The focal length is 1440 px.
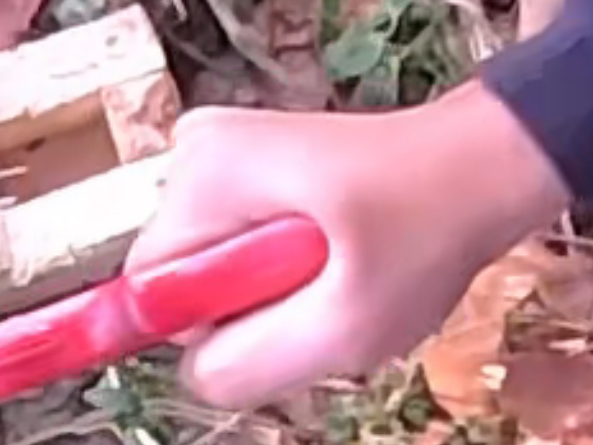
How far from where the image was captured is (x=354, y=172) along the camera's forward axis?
38.0 cm

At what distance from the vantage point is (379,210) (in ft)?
1.233

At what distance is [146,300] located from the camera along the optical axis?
381 mm

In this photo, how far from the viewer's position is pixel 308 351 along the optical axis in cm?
37.3

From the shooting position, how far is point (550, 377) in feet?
1.876

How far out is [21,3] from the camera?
0.599 metres

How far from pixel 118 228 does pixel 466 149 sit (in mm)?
194

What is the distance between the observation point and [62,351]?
1.261ft

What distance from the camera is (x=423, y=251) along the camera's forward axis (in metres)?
0.378

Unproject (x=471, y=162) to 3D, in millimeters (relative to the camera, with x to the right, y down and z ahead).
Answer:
(45, -16, 386)

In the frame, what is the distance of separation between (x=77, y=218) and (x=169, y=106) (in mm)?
57

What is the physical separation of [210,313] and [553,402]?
23.0cm

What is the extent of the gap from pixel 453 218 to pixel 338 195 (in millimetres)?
30

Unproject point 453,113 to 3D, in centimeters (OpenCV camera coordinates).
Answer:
(4.1, -2.9, 39.6)

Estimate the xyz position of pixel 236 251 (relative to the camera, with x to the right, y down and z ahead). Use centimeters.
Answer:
(-1.6, 0.8, 37.9)

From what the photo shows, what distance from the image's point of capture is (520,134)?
0.388 m
